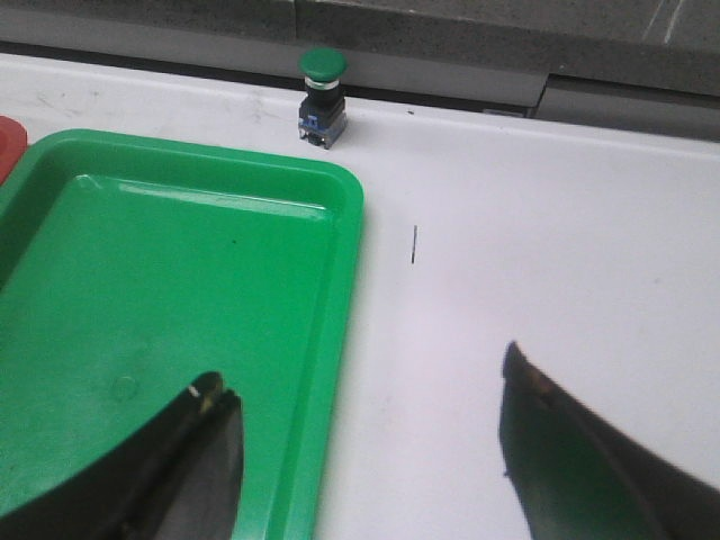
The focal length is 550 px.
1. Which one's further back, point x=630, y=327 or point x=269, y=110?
point x=269, y=110
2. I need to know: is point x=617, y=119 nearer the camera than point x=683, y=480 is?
No
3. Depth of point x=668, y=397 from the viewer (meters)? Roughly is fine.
0.37
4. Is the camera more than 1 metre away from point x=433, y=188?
No
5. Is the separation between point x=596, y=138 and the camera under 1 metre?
Yes
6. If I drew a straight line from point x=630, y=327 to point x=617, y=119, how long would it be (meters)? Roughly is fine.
0.23
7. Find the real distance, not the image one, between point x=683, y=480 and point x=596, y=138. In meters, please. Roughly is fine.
0.50
